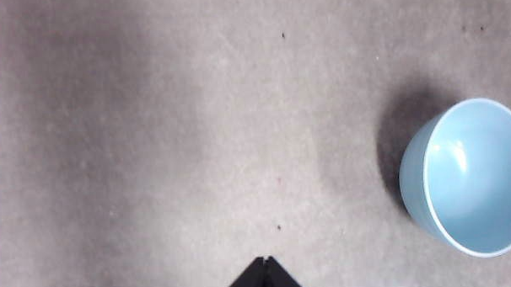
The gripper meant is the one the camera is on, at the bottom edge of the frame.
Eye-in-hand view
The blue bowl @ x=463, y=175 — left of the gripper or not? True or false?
False
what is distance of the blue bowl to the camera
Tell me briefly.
Roughly 35.0 centimeters.
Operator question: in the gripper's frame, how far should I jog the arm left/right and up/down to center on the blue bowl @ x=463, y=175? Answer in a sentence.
Move 18.0 centimeters right and 3.7 centimeters down.
